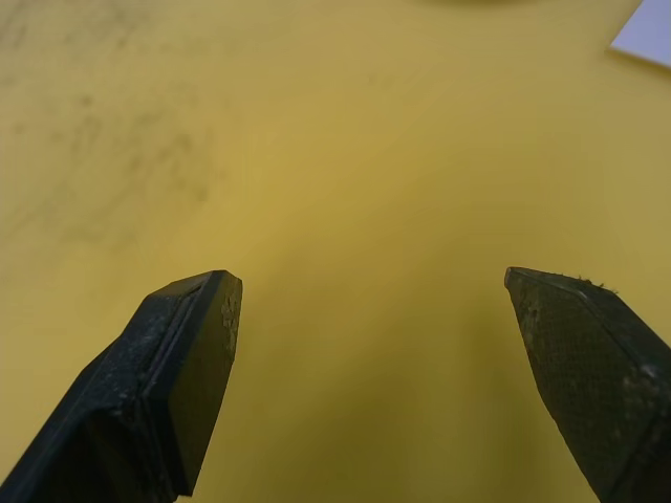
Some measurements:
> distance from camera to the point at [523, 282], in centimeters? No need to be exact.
9 centimeters.
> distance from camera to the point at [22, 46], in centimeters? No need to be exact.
22 centimeters.
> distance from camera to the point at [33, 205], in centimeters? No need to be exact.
16 centimeters.
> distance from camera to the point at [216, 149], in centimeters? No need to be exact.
17 centimeters.
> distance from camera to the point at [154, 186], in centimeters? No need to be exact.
16 centimeters.
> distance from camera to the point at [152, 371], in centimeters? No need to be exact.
6 centimeters.
